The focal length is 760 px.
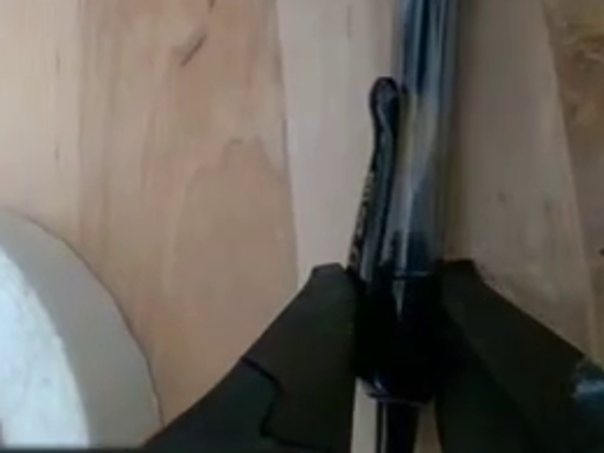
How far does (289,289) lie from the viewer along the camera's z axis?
4.01 inches

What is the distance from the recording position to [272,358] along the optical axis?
0.075 meters

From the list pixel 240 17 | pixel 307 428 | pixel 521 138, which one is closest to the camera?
pixel 307 428

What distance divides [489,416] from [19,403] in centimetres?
5.9

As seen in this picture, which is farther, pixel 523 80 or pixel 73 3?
pixel 73 3

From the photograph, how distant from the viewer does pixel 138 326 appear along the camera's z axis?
0.360 ft

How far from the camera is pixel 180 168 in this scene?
11.3cm

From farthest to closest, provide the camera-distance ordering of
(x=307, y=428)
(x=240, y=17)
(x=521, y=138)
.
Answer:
(x=240, y=17) > (x=521, y=138) > (x=307, y=428)

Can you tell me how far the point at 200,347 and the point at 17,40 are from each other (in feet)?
0.213

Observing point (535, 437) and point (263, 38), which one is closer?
point (535, 437)

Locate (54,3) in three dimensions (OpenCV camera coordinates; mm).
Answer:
(-42, -38, 126)

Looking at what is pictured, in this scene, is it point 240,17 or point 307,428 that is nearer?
point 307,428

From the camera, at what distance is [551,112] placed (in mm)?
86

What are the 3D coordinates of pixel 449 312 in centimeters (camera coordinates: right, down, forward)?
(1.8, 1.0, 9.0)

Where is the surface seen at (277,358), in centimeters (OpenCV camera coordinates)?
(-0.2, 1.3, 7.5)

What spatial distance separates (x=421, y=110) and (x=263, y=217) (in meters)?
0.027

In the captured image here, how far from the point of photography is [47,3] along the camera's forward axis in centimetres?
12.7

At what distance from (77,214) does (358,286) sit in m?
0.050

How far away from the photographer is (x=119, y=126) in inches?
4.68

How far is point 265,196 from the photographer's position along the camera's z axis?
0.343 ft

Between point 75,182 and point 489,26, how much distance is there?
0.070m

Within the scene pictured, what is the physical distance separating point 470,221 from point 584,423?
33 millimetres

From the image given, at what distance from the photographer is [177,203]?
0.370 feet
